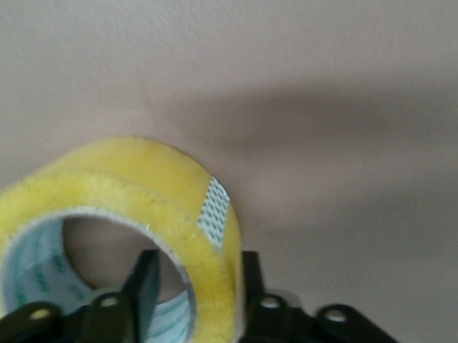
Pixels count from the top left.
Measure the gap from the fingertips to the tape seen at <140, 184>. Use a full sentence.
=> The distance from the fingertips to the tape seen at <140, 184> is 2.2 inches.
